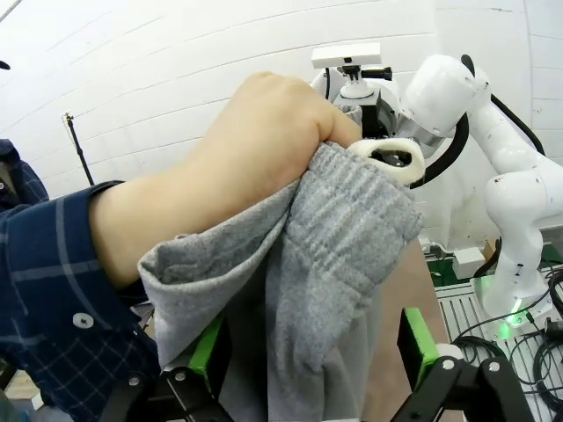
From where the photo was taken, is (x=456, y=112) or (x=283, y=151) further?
(x=456, y=112)

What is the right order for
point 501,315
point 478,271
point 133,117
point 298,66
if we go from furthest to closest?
point 133,117
point 298,66
point 478,271
point 501,315

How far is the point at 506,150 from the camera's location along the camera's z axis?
0.517 metres

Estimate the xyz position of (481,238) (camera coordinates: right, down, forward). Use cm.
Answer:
(131.5, 15.3, 178.7)

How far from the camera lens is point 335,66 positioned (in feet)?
1.030

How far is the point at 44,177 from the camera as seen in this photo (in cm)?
215.5

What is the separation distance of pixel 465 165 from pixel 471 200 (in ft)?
0.760

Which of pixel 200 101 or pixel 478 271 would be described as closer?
pixel 478 271

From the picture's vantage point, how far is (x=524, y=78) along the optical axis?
4.147 ft

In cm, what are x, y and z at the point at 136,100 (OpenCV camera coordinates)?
(-87.7, -70.2, 172.5)

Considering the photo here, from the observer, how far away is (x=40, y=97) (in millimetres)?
1787

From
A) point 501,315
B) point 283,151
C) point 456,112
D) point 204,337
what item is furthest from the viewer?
point 501,315

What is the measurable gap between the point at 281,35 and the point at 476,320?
1.506 m

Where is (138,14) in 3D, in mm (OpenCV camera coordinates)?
(-817, -1159, 1448)

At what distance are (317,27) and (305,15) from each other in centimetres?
8.8

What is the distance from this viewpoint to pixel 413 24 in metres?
1.302

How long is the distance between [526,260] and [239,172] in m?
0.699

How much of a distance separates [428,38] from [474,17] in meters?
0.301

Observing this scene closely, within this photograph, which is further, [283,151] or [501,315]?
[501,315]

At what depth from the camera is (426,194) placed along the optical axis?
1.732 metres

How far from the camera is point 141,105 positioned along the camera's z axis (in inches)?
68.41

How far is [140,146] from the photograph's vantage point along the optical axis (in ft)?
6.148

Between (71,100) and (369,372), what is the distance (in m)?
2.317
